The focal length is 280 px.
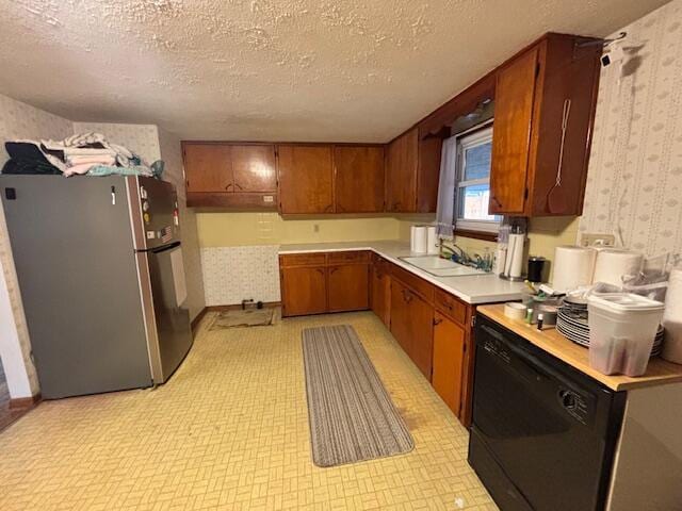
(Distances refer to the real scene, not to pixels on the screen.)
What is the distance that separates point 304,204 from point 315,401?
7.67 ft

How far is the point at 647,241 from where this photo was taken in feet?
4.32

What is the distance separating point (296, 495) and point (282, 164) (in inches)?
124

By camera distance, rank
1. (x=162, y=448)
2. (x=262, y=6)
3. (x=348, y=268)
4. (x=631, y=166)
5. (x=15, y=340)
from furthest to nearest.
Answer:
(x=348, y=268) > (x=15, y=340) > (x=162, y=448) > (x=631, y=166) > (x=262, y=6)

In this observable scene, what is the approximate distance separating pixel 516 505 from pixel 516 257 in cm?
130

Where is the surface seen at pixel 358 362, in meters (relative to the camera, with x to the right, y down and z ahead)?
(0.16, 0.96, 2.54)

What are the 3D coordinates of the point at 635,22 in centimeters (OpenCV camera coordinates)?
(136, -107, 131)

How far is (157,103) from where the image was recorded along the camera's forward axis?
2148 millimetres

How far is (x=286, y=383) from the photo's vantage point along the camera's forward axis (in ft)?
7.37

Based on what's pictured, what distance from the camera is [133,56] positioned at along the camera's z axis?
58.9 inches

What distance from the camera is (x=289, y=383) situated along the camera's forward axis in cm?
225

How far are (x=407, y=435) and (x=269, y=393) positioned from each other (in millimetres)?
1031

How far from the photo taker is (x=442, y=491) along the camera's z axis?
138 cm

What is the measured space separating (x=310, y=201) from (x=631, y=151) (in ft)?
9.46

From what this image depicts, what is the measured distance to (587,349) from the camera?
1008mm

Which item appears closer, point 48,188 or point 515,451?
point 515,451

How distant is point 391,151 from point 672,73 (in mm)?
2479

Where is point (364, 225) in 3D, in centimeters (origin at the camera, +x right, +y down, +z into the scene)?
(35, -44, 413)

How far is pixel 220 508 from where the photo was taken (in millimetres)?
1305

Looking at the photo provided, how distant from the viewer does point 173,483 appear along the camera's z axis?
1.43 m

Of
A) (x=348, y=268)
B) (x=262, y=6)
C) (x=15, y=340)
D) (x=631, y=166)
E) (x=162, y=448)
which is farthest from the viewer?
(x=348, y=268)

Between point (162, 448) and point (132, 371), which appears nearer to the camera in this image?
point (162, 448)

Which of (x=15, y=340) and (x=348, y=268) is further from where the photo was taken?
(x=348, y=268)
